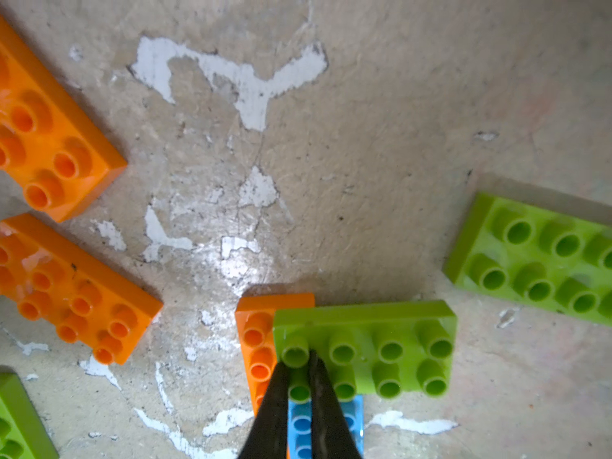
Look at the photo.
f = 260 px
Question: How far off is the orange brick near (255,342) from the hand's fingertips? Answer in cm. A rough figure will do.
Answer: Around 2 cm

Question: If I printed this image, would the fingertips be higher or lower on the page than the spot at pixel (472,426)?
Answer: Higher

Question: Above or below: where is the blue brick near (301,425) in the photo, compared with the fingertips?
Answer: Below

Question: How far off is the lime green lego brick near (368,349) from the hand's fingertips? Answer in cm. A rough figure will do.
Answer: Around 3 cm

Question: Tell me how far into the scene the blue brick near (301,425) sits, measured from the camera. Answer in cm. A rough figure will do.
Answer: Around 10 cm

